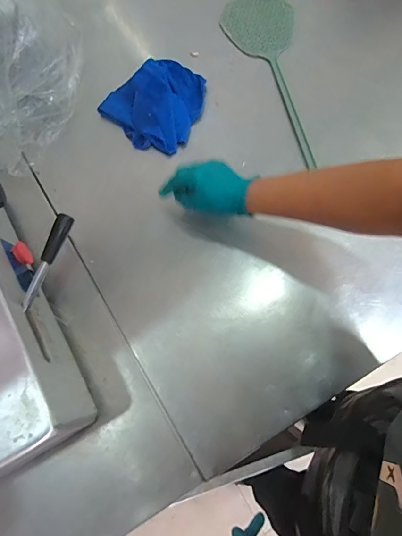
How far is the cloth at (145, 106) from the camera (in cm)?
70.7
